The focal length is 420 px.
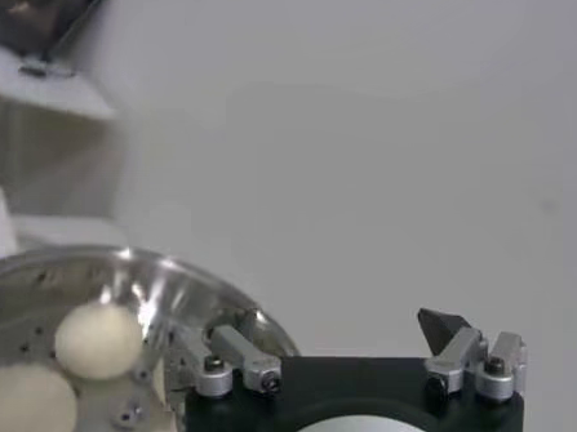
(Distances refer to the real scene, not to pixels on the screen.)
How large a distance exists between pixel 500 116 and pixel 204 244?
0.51 m

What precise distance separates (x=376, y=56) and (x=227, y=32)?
0.30 m

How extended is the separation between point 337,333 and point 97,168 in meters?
0.70

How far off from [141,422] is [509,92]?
1.579ft

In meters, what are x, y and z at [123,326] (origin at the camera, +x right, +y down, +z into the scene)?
(-0.152, 0.103, 0.402)

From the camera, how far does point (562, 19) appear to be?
1.322 ft

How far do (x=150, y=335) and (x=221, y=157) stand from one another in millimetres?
353

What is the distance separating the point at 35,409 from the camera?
0.31 m

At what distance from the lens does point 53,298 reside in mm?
426

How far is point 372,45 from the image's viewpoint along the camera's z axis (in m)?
0.55

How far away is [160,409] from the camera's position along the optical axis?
0.39 m

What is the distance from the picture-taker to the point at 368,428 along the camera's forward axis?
0.13 meters

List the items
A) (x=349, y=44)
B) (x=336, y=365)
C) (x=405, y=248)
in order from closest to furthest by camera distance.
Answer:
(x=336, y=365), (x=405, y=248), (x=349, y=44)

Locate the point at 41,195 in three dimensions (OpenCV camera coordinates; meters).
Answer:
(-0.638, -0.053, 1.142)

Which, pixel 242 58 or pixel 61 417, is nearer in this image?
pixel 61 417

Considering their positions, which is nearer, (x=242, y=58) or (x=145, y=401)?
(x=145, y=401)

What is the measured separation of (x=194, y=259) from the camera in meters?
0.76

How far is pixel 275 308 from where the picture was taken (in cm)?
63.5

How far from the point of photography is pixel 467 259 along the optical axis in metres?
0.46

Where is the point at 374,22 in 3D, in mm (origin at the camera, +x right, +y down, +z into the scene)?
(114, -254, 547)

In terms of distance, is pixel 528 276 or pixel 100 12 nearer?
pixel 528 276

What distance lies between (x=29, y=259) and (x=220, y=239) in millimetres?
357

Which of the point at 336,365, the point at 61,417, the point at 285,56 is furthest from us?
the point at 285,56
